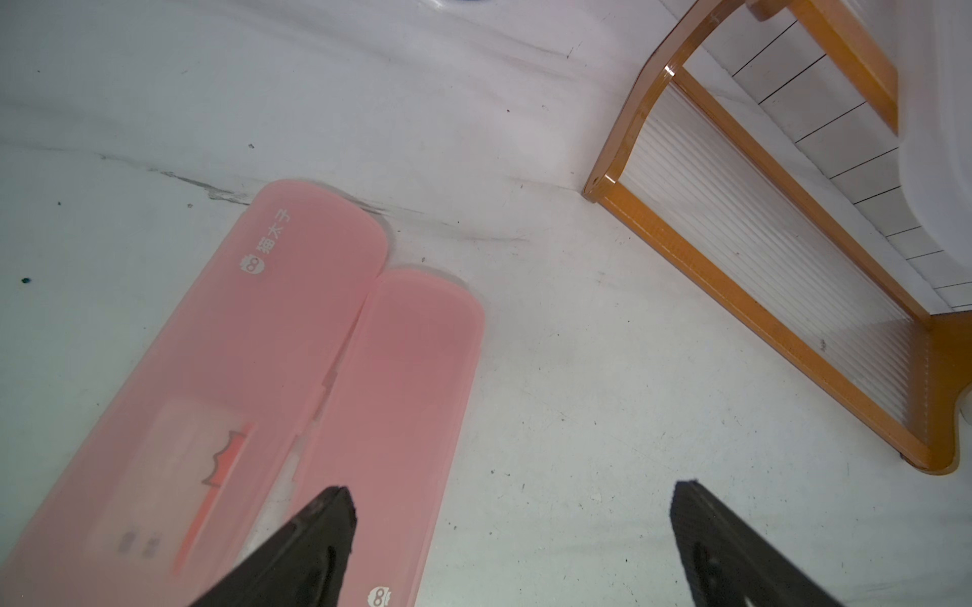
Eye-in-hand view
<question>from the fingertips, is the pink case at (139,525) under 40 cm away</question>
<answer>yes</answer>
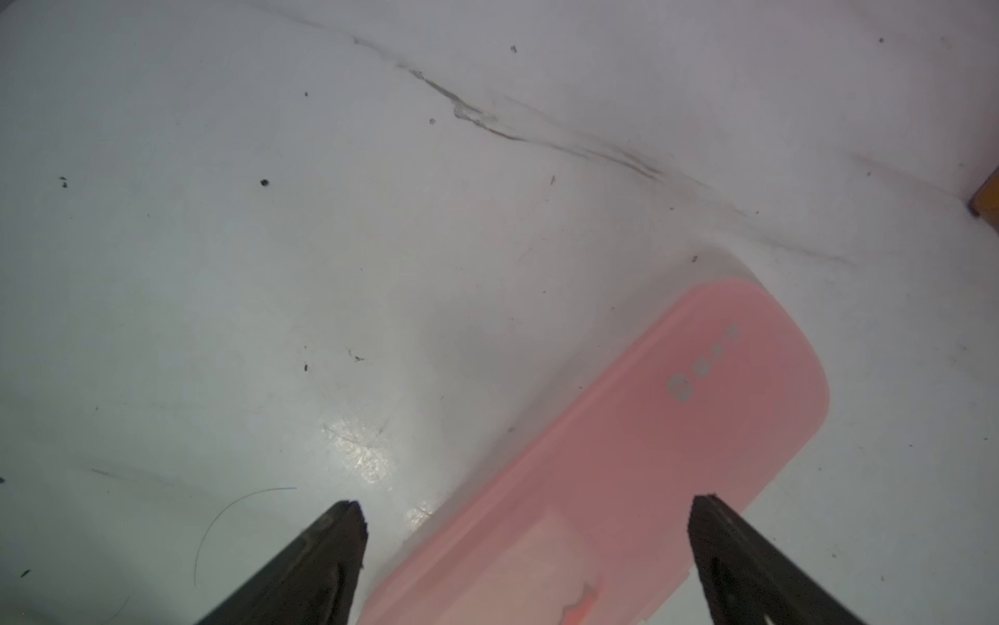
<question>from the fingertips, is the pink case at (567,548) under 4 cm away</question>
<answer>no</answer>
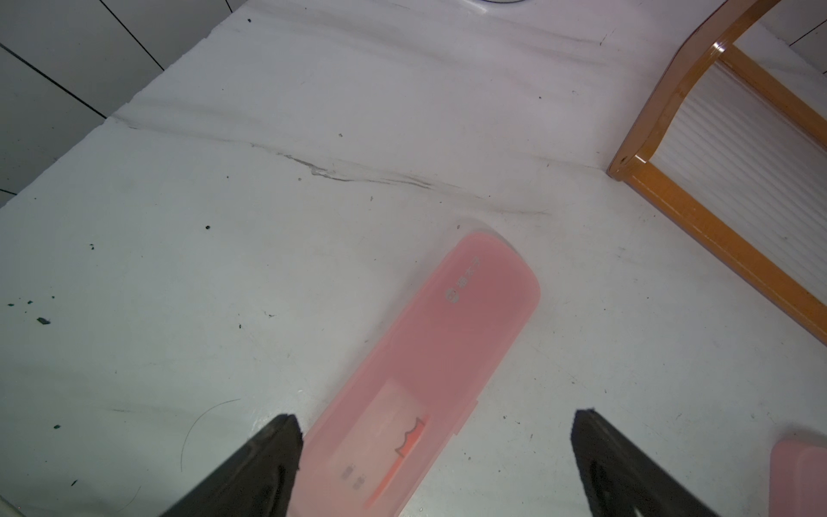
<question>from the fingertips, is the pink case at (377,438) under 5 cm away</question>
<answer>no</answer>
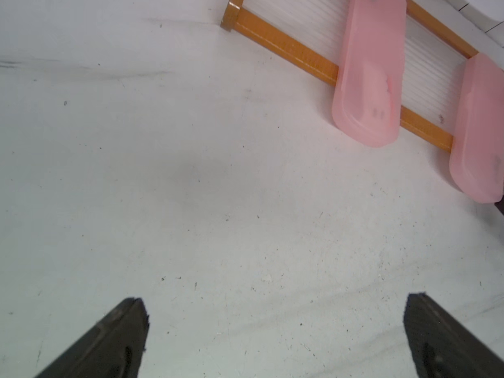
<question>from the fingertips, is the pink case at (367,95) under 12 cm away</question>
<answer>no</answer>
